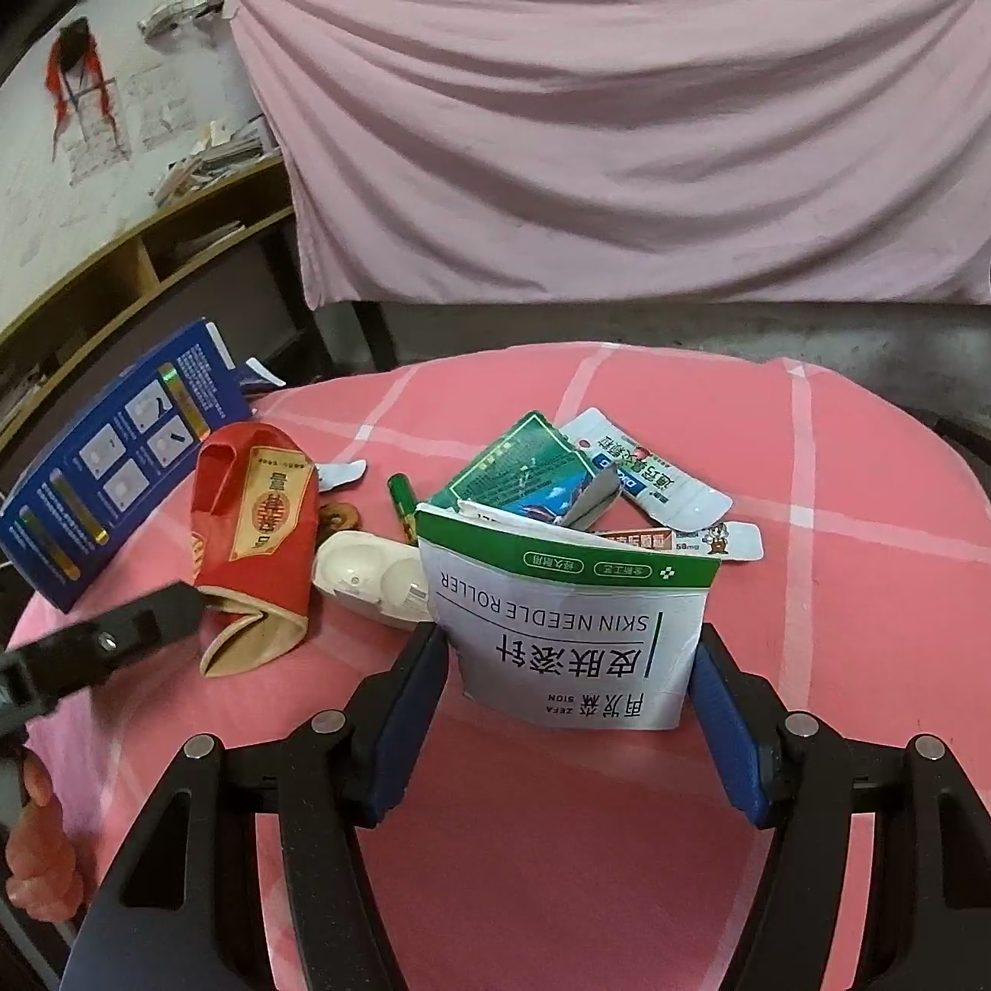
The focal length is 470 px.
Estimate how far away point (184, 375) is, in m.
0.194
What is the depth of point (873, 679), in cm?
10.2
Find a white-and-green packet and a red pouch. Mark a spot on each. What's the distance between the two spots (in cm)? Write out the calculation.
White-and-green packet: pixel (569, 627), depth ≈ 9.7 cm
Red pouch: pixel (256, 483), depth ≈ 14.6 cm
Offset in the image plane ≈ 11.9 cm
Depth offset = 14.6 - 9.7 = 4.9 cm
Distance = √(offset in the image plane² + depth offset²) = √(11.9² + 4.9²) = 12.9 cm
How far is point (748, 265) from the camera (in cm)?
72.0
